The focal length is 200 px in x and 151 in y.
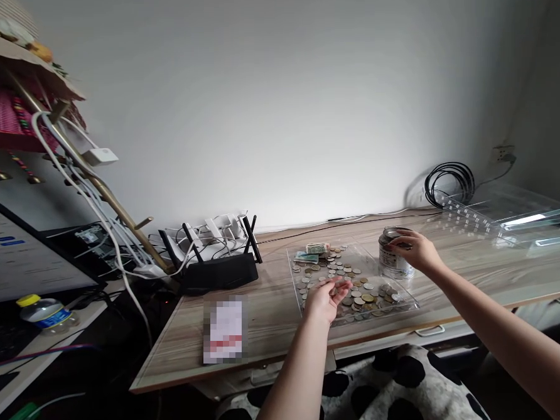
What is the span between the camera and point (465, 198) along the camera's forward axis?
874mm

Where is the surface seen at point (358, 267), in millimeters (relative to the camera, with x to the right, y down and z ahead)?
(235, 229, 560)

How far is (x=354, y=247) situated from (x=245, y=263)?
1.235 ft

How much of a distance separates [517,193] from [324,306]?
1154mm

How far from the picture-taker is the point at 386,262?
0.488 metres

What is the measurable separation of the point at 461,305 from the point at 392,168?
108.3 cm

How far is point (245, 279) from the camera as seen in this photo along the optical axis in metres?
0.571

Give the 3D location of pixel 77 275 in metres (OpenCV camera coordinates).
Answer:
(-0.563, 0.245, 0.616)

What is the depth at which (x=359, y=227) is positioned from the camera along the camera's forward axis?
32.84 inches

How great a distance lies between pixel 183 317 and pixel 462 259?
79.0 centimetres

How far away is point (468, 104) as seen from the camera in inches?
29.91

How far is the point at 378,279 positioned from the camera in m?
0.501

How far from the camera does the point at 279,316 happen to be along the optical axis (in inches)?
17.63

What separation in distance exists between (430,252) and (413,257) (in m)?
0.034

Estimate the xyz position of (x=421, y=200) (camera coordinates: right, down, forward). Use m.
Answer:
(0.723, -0.066, 0.926)

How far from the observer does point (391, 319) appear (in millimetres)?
385

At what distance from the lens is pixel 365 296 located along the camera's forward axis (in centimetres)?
44.6

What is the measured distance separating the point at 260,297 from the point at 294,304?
9.7cm
